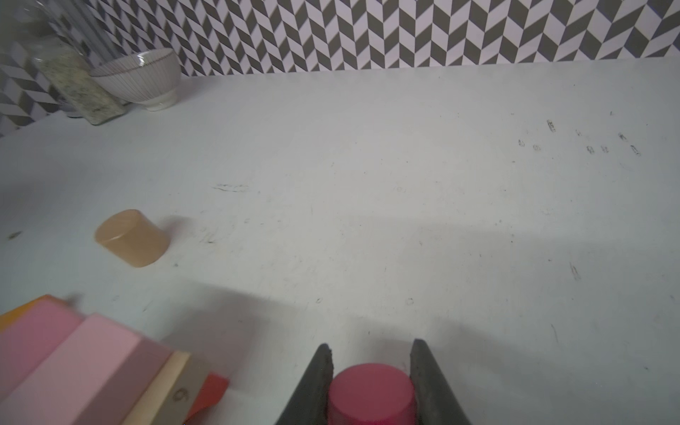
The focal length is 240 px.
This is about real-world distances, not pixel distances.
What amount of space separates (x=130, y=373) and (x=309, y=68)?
48.3cm

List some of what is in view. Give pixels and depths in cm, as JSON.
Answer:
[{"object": "tan cylinder", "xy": [132, 237], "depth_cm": 16.3}, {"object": "red cylinder block", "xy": [371, 393], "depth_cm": 7.1}]

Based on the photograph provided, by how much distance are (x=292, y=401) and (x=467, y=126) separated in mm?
267

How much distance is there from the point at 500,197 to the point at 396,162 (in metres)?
0.09

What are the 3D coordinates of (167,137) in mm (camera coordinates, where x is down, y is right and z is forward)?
(-109, -261, 310)

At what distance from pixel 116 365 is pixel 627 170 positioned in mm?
316

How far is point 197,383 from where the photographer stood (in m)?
0.09

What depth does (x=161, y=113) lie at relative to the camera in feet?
1.20

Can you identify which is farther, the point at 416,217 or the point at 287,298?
the point at 416,217

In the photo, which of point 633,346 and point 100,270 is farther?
point 100,270

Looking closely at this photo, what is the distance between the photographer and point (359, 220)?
0.18 m

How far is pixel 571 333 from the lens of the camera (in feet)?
0.39

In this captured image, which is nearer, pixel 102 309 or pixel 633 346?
pixel 633 346

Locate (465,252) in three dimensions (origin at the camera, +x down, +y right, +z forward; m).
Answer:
(0.016, 0.065, 0.154)

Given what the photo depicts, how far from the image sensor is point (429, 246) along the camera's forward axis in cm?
15.9

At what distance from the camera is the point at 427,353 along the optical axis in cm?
8.1

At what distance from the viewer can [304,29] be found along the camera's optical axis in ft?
1.30

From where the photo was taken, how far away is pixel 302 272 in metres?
0.16
